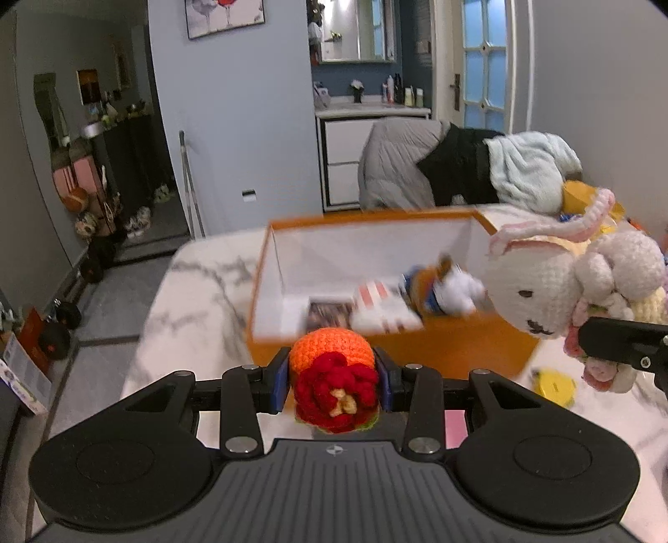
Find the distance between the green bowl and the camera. This photo doesn't show any green bowl.
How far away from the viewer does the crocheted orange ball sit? around 4.3 inches
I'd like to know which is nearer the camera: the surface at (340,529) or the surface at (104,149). the surface at (340,529)
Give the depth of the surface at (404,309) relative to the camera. around 11.8 inches
